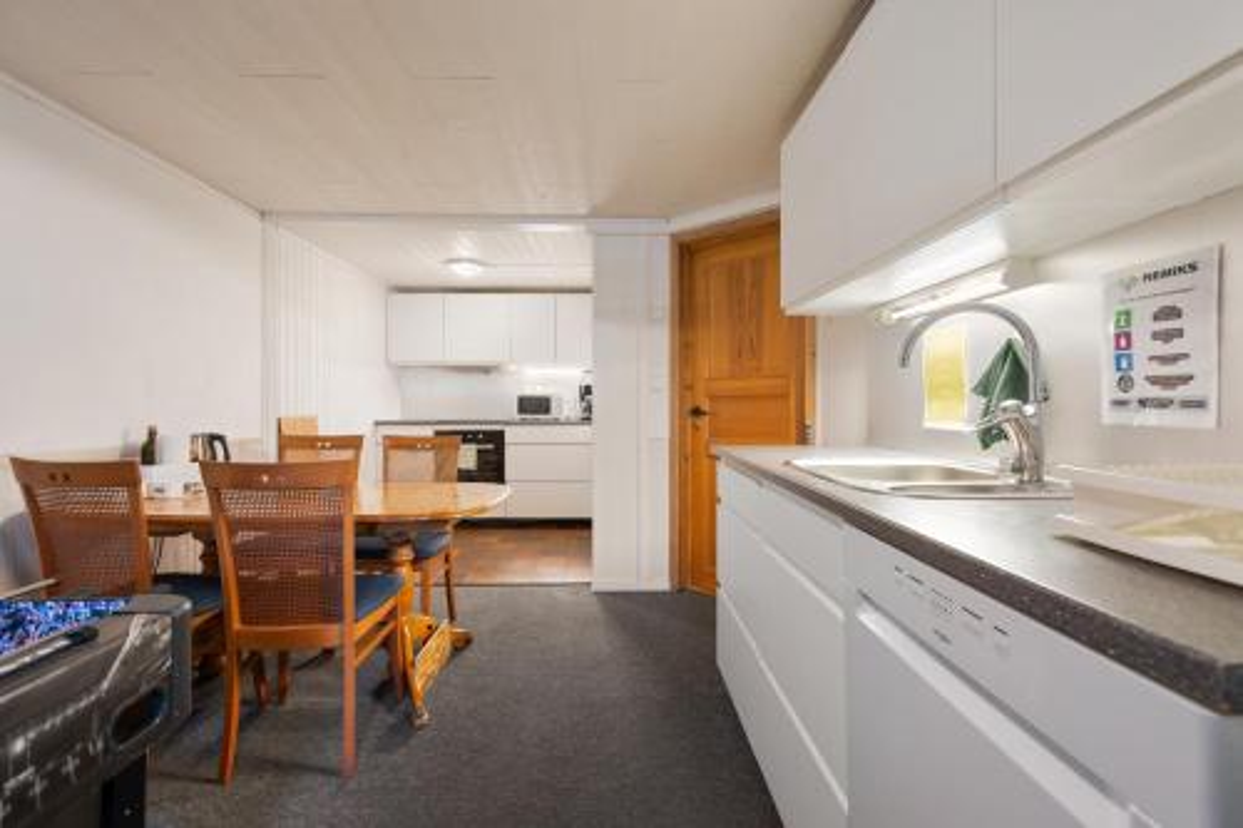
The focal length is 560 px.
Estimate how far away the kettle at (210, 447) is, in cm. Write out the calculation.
Edge pixels: (189, 447), (229, 447)
Real span ≈ 18.9 cm
Span in pixels = 229 − 189 = 40 px
Depth = focal length × real span ÷ span in pixels = 560 × 18.9 ÷ 40 = 264.6 cm
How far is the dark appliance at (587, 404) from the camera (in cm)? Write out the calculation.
Edge pixels: (586, 382), (586, 421)
Real span ≈ 38.4 cm
Span in pixels = 421 − 382 = 39 px
Depth = focal length × real span ÷ span in pixels = 560 × 38.4 ÷ 39 = 551.4 cm
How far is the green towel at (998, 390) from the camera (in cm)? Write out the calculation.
Edge pixels: (1016, 339), (983, 449)
Real span ≈ 29.1 cm
Span in pixels = √((1016 − 983)² + (449 − 339)²) = 115 px
Depth = focal length × real span ÷ span in pixels = 560 × 29.1 ÷ 115 = 141.7 cm
